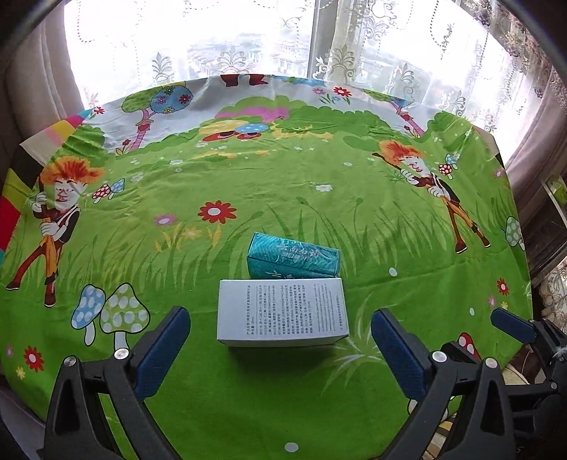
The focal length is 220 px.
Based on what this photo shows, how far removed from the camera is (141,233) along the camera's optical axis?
19.9 centimetres

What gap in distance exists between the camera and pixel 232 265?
0.19 metres

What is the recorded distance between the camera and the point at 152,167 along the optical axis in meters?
0.26

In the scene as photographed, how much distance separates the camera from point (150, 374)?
0.210 feet

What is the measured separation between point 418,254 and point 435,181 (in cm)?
18.6

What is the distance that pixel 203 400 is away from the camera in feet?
0.40

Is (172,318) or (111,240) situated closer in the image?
(172,318)

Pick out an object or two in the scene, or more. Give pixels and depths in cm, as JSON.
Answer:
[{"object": "green cartoon cloth", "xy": [248, 184], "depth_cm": 24.7}, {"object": "teal box", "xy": [294, 258], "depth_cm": 15.7}, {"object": "white box", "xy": [281, 311], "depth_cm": 13.1}]

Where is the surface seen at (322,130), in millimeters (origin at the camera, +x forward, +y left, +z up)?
(342, -76, 200)

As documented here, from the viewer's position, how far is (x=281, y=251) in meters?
0.16

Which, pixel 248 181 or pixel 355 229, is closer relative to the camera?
pixel 355 229

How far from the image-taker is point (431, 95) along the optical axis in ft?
1.34

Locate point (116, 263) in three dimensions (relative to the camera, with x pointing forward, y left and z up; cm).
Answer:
(17.6, 16.6, -1.9)

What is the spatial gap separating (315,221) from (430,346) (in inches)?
6.69

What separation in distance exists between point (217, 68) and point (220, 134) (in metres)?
0.24

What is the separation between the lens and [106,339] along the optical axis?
13.2cm

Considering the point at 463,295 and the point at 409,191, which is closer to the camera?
the point at 463,295

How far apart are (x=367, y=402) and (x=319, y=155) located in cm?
29.9
